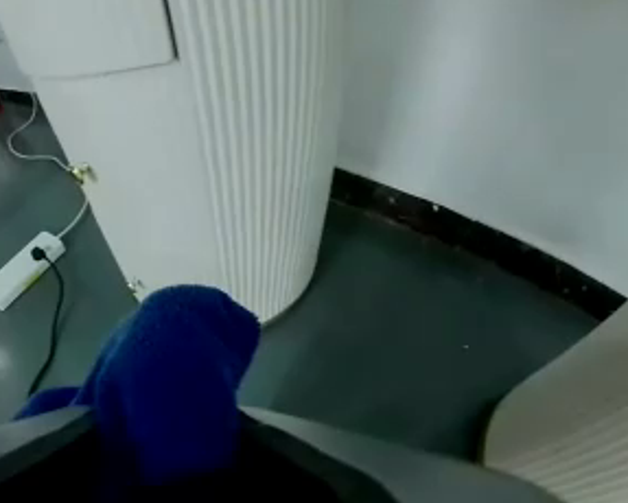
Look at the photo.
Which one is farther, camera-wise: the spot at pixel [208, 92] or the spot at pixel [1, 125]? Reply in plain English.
Looking at the spot at pixel [208, 92] and the spot at pixel [1, 125], the one further back is the spot at pixel [1, 125].

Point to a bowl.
I'd need a view that shows the bowl, and this one doesn't.

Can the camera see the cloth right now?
yes

